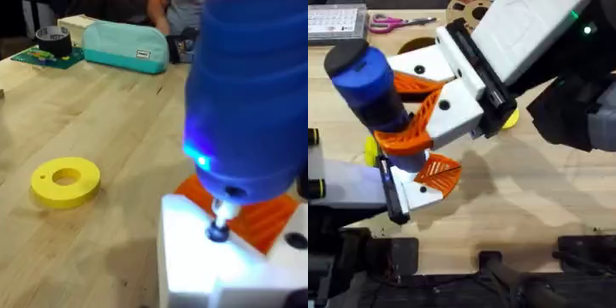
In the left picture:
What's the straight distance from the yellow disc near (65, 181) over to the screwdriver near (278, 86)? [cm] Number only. 37.9
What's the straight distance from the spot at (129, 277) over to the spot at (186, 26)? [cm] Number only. 145.9
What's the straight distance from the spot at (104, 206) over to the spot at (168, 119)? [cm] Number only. 25.4
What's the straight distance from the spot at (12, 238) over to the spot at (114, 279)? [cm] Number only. 12.6
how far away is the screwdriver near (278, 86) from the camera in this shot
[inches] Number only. 3.2
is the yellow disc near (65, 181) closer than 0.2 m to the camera no
